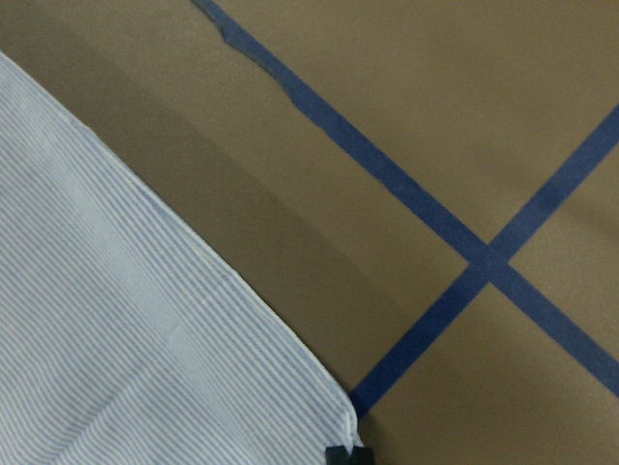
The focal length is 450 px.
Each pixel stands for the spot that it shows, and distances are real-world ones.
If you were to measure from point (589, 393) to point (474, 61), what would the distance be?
0.138 meters

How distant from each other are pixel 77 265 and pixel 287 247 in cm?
9.0

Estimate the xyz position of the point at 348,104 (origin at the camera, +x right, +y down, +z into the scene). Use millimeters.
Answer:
(16, -53, 186)

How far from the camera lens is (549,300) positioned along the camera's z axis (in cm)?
17.4

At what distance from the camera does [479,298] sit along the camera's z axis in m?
0.176

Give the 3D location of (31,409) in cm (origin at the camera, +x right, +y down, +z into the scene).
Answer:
(-11.5, 7.3, 18.3)

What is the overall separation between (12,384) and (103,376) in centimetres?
4.1

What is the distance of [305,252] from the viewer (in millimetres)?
183

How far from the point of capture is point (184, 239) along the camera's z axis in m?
0.185

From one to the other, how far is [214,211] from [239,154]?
2.6 centimetres

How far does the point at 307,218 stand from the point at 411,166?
0.156 ft

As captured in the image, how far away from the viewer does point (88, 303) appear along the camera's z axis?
0.615 ft

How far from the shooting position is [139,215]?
18.6cm

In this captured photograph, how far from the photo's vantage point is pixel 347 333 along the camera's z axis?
0.180 meters

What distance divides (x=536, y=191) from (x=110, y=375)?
0.187 metres

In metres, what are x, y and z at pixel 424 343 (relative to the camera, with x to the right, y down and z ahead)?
(0.045, 0.044, 0.177)

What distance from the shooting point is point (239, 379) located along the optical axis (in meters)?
0.176

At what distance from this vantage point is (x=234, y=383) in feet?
0.577
